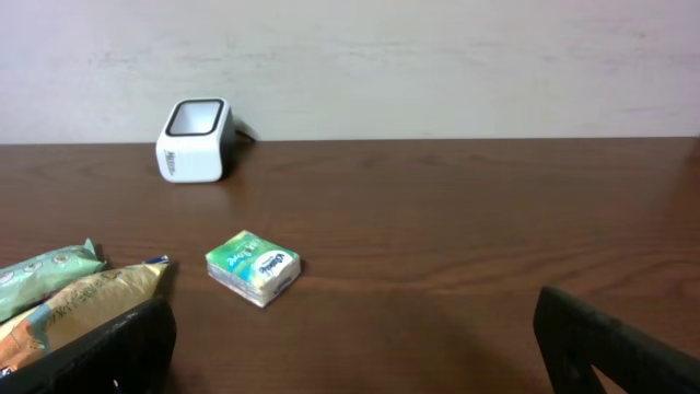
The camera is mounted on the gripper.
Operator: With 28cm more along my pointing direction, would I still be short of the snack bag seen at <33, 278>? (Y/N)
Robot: N
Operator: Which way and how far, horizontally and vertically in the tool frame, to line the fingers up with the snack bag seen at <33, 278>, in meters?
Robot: left 0.264; down 0.114
